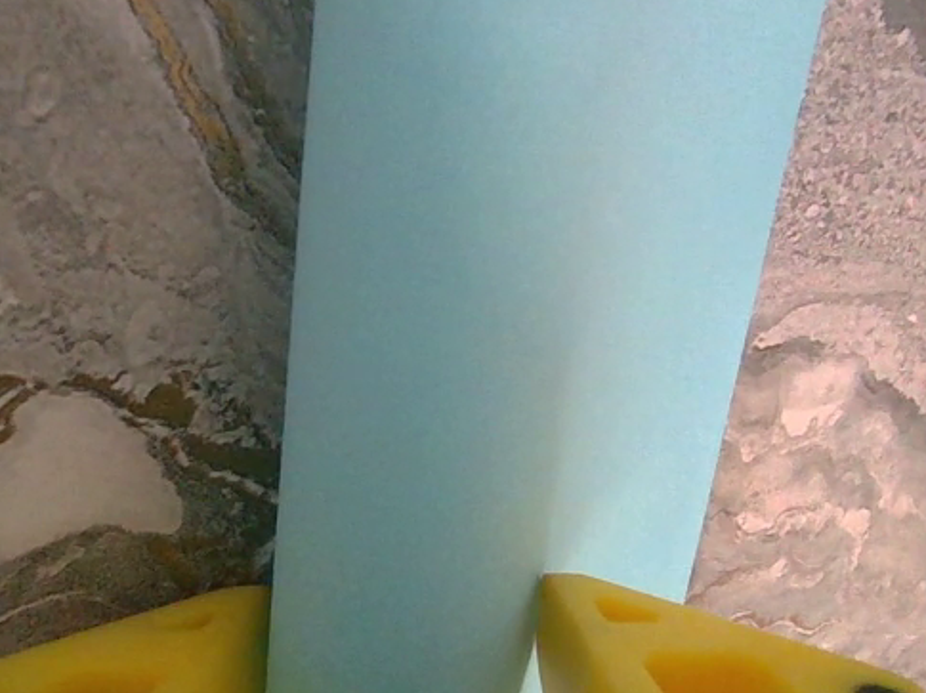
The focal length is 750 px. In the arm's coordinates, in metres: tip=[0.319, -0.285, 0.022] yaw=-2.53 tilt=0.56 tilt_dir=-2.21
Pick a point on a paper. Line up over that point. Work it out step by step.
Paper: at (558, 62)
Spot straight below the gripper: (398, 617)
Error right in the image ~ 0.022 m
Error up in the image ~ 0.066 m
Image right, in the arm's axes = (cos(yaw), sin(yaw)) = (cos(-2.53), sin(-2.53)) = (-0.819, -0.574)
Image up, in the arm's axes = (-sin(yaw), cos(yaw)) = (0.574, -0.819)
Move = error right * image right + error up * image up = 0.022 * (-0.819, -0.574) + 0.066 * (0.574, -0.819) = (0.020, -0.067) m
Target = tip + move = (0.319, -0.285) + (0.020, -0.067) = (0.339, -0.352) m
Length of the move = sqrt(0.020**2 + (-0.067)**2) = 0.070 m
Lined up to begin with (within 0.02 m)? 0.070 >= 0.02, so no
